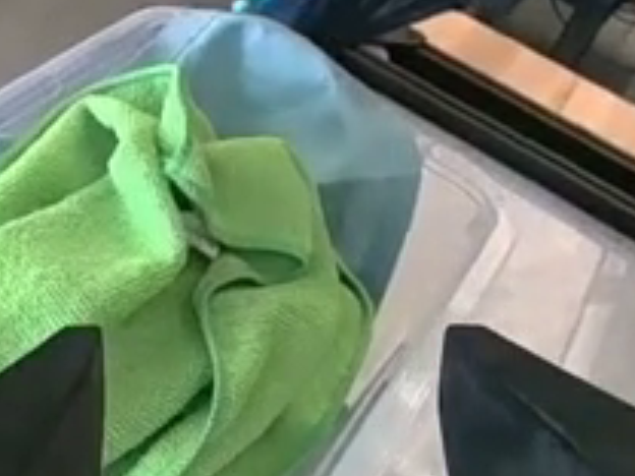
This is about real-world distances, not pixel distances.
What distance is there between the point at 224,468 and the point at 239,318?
0.156ft

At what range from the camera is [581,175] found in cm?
71.8

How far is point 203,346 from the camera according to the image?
0.31 m

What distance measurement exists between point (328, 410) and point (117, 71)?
16.3 cm

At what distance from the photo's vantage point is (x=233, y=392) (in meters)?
0.30

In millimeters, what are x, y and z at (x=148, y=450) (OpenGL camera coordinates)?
(-51, -63, -291)

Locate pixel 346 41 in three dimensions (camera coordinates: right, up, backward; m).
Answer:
(0.011, 0.087, -0.439)

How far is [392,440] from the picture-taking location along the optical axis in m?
0.31

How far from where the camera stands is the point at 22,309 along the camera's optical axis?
28.5 centimetres

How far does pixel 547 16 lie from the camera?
2.61 meters

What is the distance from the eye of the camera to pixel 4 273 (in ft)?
0.95

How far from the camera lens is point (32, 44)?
2.10 metres

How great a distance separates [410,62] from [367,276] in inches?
15.48

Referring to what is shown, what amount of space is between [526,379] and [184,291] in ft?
0.75

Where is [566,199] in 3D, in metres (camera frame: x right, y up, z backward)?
(0.168, 0.027, -0.708)

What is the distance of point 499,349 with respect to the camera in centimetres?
10.2
